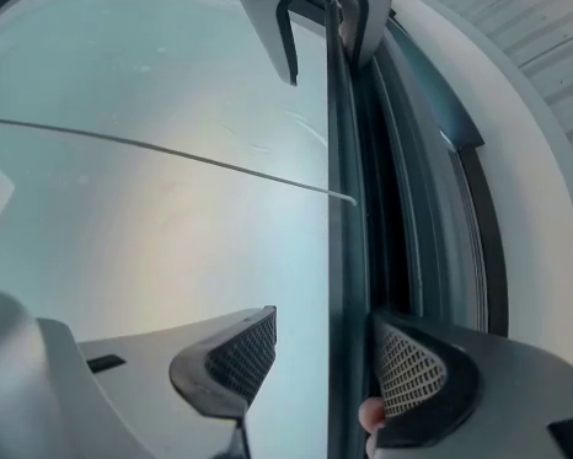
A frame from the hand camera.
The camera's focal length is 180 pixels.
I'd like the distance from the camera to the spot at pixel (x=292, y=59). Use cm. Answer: 13 centimetres
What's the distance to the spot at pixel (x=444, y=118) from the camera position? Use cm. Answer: 42 centimetres
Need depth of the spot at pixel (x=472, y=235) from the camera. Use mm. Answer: 459 millimetres
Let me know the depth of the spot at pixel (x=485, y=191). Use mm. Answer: 457 millimetres
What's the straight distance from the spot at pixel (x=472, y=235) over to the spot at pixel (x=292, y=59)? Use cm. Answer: 75 centimetres
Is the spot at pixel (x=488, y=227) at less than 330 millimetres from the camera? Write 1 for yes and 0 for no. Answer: 0
